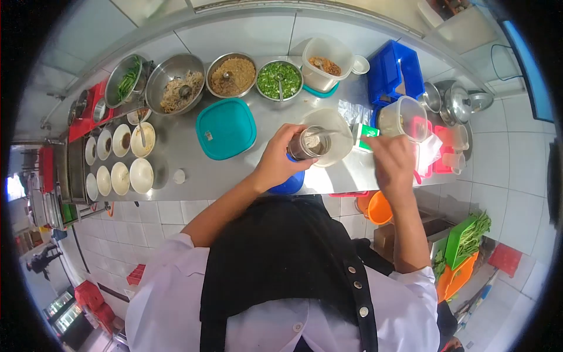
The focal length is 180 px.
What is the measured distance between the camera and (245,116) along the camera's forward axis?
0.481 meters

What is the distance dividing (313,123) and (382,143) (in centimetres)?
32.8

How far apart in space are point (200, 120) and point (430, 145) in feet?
3.163

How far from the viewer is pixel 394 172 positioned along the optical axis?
25.8 centimetres

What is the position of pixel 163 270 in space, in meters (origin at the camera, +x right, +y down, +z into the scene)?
(-0.180, 0.128, 0.197)

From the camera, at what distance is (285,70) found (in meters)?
0.594

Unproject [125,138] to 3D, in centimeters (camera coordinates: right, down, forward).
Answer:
(-78.9, -22.0, 60.2)

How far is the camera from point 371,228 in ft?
5.547

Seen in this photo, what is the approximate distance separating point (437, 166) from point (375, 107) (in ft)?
1.695

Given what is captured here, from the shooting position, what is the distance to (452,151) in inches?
27.97

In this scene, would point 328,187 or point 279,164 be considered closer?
point 279,164

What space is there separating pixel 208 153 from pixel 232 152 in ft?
0.236

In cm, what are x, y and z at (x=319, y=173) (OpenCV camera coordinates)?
(13.7, -3.6, 71.9)

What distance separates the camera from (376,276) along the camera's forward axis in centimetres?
26.1

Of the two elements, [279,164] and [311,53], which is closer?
[279,164]

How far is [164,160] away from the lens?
657mm

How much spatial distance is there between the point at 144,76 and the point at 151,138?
285mm

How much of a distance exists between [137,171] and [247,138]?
0.557 metres

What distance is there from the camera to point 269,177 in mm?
384

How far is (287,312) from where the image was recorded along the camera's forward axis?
167 millimetres
